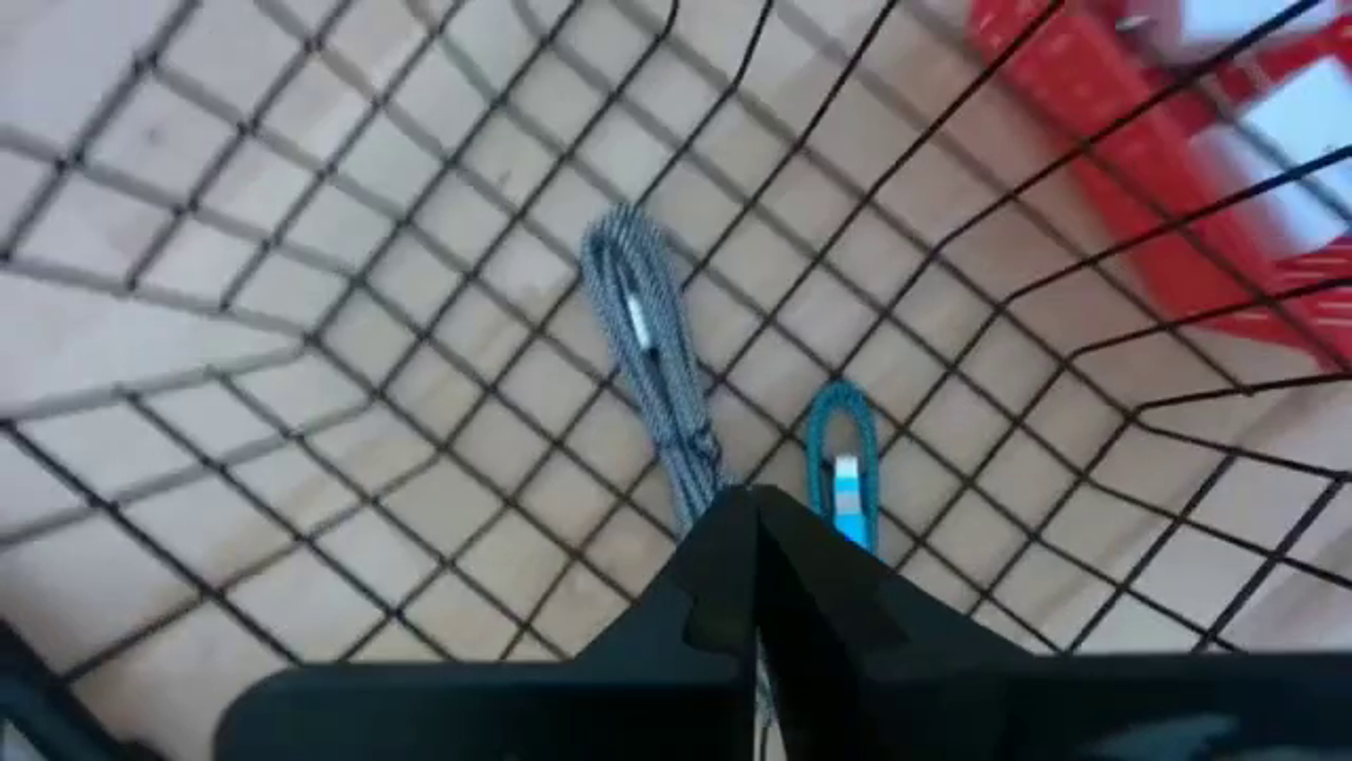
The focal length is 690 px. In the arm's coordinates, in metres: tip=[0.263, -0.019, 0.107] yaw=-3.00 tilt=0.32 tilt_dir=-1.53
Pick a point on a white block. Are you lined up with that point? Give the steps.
White block: at (1298, 117)
Going straight down, the gripper lands at: (703, 435)
Offset right in the picture ≈ 0.167 m
Offset up in the picture ≈ 0.093 m
Picture right, in the arm's axes = (cos(yaw), sin(yaw)) = (cos(-3.00), sin(-3.00)) = (-0.990, -0.141)
Picture up, in the arm's axes = (-sin(yaw), cos(yaw)) = (0.141, -0.990)
Move = offset right × picture right + offset up × picture up = 0.167 × (-0.990, -0.141) + 0.093 × (0.141, -0.990) = (-0.152, -0.116) m
New position = tip + move = (0.263, -0.019) + (-0.152, -0.116) = (0.111, -0.135) m
Length of the move = √((-0.152)² + (-0.116)²) = 0.191 m
Lined up (within 0.02 m)? 0.191 ≥ 0.02, so no
